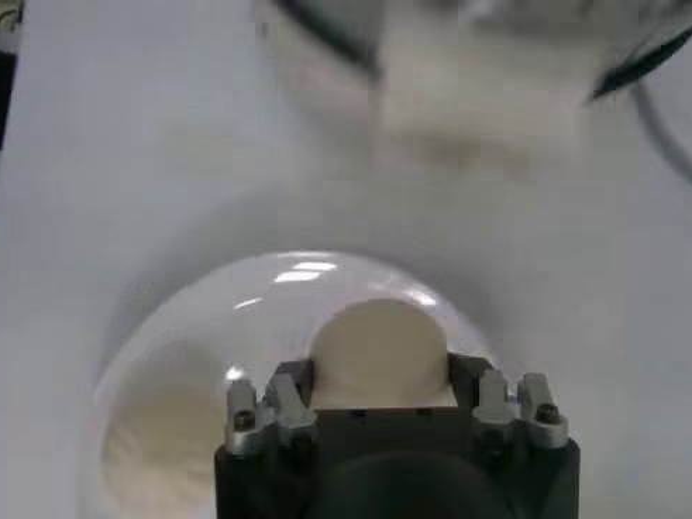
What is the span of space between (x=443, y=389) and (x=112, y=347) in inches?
9.77

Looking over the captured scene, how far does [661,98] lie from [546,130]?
29.9 centimetres

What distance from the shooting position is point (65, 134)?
357mm

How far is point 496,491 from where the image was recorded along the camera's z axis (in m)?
0.13

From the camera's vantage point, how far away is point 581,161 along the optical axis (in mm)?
375

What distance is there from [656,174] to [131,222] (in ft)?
1.39

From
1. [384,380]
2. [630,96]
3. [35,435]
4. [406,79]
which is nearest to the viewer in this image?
[406,79]

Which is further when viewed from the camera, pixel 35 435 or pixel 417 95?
pixel 35 435

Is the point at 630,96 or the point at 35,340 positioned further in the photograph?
the point at 630,96

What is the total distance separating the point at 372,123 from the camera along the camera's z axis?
1.211 feet

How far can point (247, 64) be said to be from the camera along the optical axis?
0.37 m

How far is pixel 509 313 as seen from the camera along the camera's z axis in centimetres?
36.1

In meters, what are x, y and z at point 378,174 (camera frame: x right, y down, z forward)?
(0.026, -0.067, 0.366)

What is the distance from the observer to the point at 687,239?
0.37 meters

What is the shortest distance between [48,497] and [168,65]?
327 millimetres

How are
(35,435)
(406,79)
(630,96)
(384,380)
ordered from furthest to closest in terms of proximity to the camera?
(630,96) → (35,435) → (384,380) → (406,79)

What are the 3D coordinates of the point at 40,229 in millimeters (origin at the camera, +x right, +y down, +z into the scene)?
(-223, -22, 351)

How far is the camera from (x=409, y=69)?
0.563 ft

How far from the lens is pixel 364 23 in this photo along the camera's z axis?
0.18 m

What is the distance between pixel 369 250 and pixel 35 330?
25.0 centimetres

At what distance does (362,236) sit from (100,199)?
0.647ft

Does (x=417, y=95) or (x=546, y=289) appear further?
(x=546, y=289)

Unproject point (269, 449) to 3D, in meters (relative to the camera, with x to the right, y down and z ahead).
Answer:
(-0.025, 0.064, 0.156)
